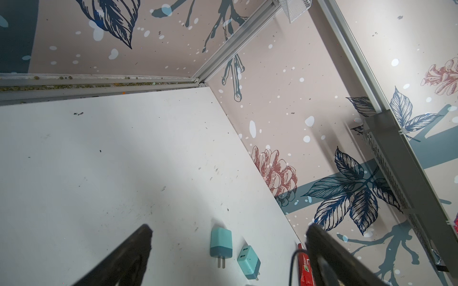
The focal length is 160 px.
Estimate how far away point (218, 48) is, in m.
0.553
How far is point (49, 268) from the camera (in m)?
0.164
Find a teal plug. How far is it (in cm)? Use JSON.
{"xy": [221, 234], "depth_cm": 32.2}
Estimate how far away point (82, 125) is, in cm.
24.0
